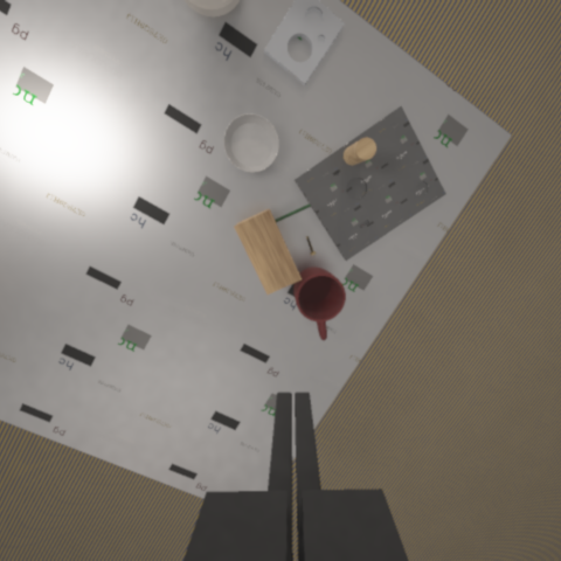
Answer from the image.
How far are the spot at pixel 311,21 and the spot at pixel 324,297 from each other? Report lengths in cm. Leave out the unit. 39.4
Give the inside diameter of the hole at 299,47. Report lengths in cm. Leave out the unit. 3.5
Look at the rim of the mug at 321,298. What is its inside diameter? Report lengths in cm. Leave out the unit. 6.6
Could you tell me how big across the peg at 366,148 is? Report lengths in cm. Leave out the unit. 2.7
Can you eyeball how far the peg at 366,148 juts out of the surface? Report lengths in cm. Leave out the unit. 6.7
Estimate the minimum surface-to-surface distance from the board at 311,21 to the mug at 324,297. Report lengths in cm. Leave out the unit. 26.1
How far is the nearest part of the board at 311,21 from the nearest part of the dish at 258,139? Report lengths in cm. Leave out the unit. 7.3
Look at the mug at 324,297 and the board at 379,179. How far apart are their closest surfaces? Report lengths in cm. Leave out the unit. 3.2
